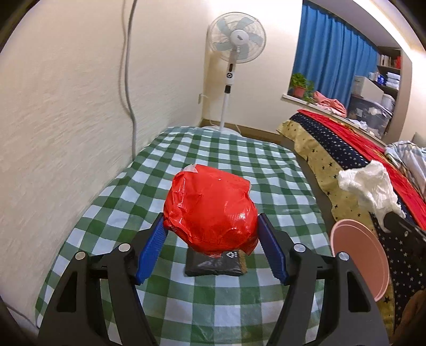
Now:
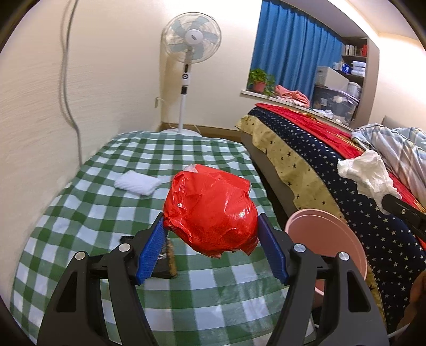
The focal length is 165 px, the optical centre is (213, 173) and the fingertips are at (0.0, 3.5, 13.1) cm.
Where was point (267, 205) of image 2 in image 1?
[317, 213]
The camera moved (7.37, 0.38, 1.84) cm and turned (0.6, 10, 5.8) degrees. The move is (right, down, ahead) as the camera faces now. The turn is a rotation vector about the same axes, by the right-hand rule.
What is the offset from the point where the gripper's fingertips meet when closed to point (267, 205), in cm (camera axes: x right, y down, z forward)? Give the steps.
In image 1: (317, 213)
Lens distortion: too large to triangulate
Estimated depth ≈ 32.1 cm
Right of the camera ≈ 11.1 cm
Down from the camera ≈ 6.6 cm
Offset = (right, down, depth) - fingertips = (11.1, 6.6, 32.1) - (0.0, 3.5, 13.1) = (11.1, 3.1, 19.0) cm
Between the fingers? no
